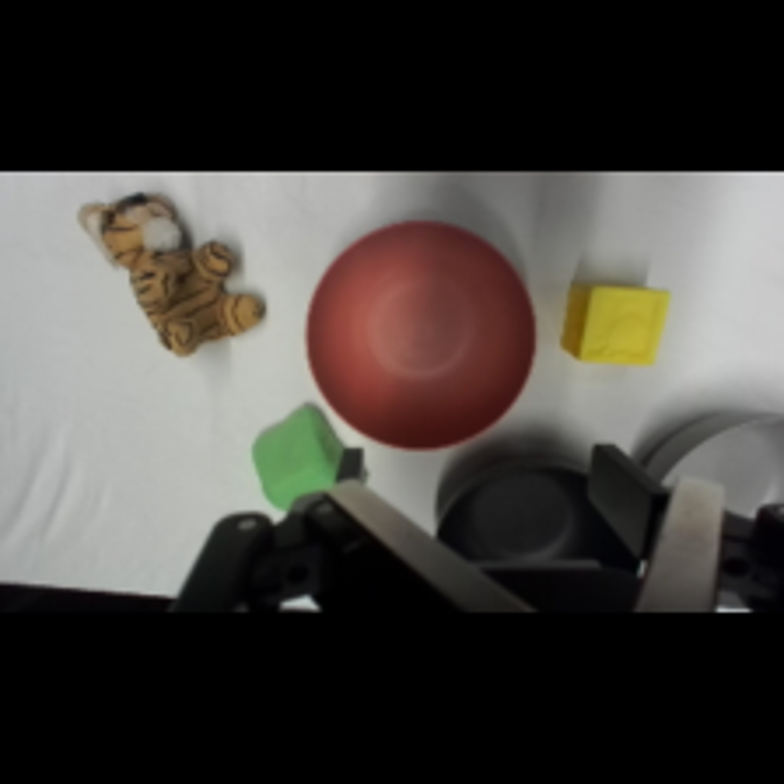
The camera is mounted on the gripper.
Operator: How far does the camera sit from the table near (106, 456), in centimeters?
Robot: It's roughly 44.4 cm from the lens.
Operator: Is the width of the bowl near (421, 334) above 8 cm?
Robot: Yes
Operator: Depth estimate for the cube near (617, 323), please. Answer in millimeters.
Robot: Looks like 318 mm.
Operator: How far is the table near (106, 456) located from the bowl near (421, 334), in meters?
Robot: ~0.354 m
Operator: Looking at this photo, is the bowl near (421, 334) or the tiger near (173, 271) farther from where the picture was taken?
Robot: The bowl.
